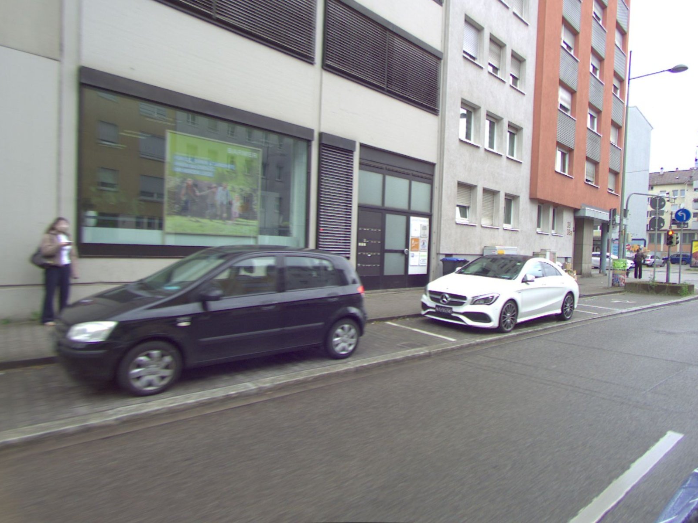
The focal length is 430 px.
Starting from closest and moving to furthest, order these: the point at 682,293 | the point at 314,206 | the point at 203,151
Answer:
the point at 203,151 < the point at 314,206 < the point at 682,293

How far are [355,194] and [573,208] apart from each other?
50.0 feet

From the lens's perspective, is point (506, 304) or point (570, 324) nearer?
point (506, 304)

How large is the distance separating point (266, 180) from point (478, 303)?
908 cm

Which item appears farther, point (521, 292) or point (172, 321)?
point (521, 292)

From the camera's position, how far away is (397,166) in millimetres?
12862

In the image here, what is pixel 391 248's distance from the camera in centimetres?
1280

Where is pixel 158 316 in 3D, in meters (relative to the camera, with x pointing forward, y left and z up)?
(4.39, 1.91, -0.53)

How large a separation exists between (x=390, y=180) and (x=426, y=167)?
1773 millimetres

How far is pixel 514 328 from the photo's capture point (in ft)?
27.7

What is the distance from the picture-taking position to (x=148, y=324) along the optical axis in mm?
4357

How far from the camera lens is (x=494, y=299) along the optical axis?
786cm

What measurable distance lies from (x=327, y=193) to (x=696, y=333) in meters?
8.64

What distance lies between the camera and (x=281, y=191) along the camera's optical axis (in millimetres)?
13739

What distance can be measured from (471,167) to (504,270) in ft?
20.1

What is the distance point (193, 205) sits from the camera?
8877 mm

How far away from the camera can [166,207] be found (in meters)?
8.54

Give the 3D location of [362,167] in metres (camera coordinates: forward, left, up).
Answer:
(11.89, -0.37, 2.51)

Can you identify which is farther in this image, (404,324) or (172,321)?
(404,324)

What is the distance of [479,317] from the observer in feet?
25.8

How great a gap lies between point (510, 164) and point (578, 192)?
21.4ft

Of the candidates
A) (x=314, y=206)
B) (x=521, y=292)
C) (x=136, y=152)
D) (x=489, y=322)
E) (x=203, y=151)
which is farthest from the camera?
(x=136, y=152)

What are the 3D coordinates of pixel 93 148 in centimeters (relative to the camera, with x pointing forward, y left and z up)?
(1269, 739, 314)
